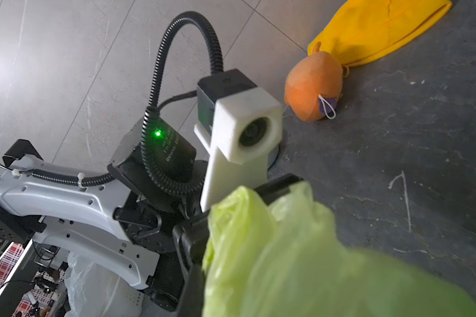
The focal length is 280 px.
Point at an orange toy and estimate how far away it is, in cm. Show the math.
Pixel: (314, 81)
Edges: (287, 76), (340, 93)
Span in pixels = √((340 − 287)² + (93 − 76)²) = 56 px
Real span ≈ 9.5 cm
Distance = focal length × real span / span in pixels = 280 × 9.5 / 56 = 47.5 cm
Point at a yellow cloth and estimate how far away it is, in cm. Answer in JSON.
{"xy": [396, 8], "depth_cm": 46.3}
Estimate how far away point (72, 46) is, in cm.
66.1
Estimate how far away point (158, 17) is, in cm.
65.6
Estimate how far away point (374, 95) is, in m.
0.433
